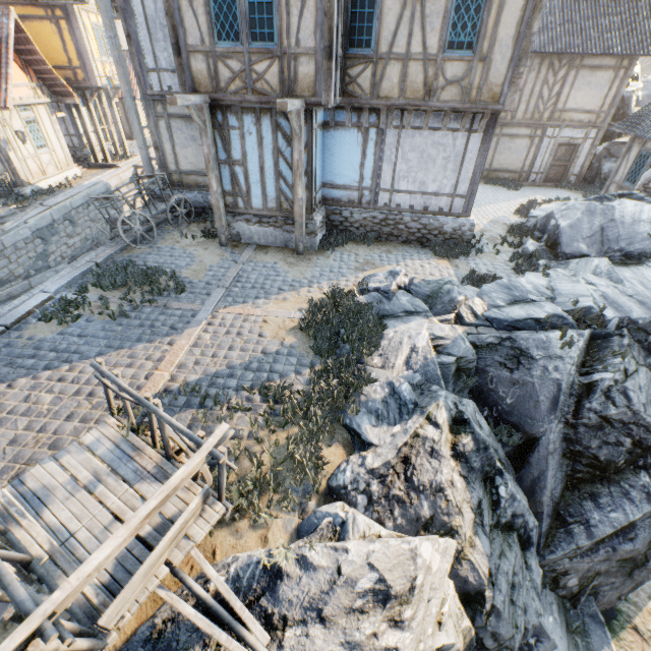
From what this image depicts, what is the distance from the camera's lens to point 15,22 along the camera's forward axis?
12.8 metres

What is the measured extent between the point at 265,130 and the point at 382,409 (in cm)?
809

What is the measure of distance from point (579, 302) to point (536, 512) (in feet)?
16.0

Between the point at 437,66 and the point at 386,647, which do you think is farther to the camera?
the point at 437,66

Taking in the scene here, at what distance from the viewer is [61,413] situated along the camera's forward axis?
17.5 feet

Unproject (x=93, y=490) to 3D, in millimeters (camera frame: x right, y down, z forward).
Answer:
(-2530, 1799, 3543)

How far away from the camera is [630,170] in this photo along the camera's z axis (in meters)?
14.5

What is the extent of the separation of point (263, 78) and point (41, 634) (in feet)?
33.2

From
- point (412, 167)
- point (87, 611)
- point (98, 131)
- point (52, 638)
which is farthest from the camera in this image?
point (98, 131)

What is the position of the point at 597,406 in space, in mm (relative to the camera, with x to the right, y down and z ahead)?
(5783, 1719, 6918)

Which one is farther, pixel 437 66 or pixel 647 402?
pixel 437 66

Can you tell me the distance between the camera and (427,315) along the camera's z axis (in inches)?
297

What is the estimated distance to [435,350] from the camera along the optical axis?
666 cm

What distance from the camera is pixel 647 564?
785 centimetres

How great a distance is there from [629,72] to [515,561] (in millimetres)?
22202

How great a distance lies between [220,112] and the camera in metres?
8.94

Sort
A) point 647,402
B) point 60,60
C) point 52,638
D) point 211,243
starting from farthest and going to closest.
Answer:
point 60,60, point 211,243, point 647,402, point 52,638

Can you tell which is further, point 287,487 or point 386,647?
point 287,487

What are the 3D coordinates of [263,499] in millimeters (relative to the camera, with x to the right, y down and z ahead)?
(-820, 2324, 4336)

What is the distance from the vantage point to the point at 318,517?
3.98m

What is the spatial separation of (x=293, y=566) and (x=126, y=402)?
2.59m

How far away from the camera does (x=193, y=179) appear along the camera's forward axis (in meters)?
12.2

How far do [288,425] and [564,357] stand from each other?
19.1 feet
